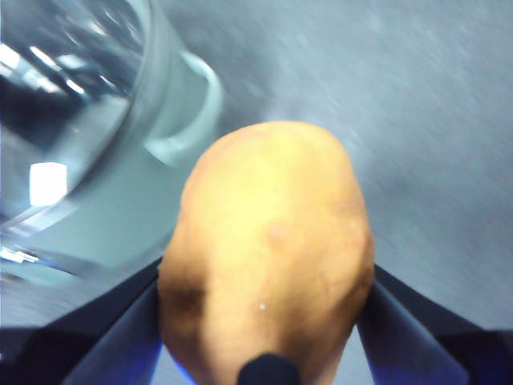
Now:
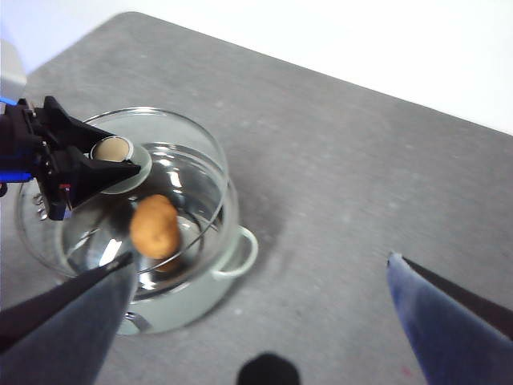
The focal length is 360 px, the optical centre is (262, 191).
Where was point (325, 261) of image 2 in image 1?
[354, 99]
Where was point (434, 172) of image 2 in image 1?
out of view
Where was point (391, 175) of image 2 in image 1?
out of view
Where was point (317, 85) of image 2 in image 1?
out of view
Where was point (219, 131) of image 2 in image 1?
out of view
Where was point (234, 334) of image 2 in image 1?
hidden
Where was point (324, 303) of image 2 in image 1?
[364, 162]
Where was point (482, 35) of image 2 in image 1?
out of view
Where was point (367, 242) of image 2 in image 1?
[416, 51]
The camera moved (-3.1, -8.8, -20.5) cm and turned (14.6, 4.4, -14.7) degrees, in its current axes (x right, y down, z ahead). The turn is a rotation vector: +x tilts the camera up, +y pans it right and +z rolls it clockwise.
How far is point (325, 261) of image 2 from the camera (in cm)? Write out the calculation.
Match in image 1: (354, 99)
Lens distortion: small
Corrected for the turn = (354, 99) rotated by (-14.6, -4.4, 14.7) degrees = (331, 214)
Disparity in y = 214 − 261 = -47 px
Pixels from centre = 214 − 191 = 23 px
Depth = (focal length × move down − pixels from centre × move ahead) ÷ disparity = (360 × (-8.8) − 23 × (-20.5)) ÷ (-47) = (-3168 − (-471.5)) ÷ (-47) = -2696.5 ÷ (-47) = 57.4 cm
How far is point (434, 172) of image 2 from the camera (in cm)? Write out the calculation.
Match in image 1: out of view, so can't triangulate
Estimated depth ≈ 67.2 cm
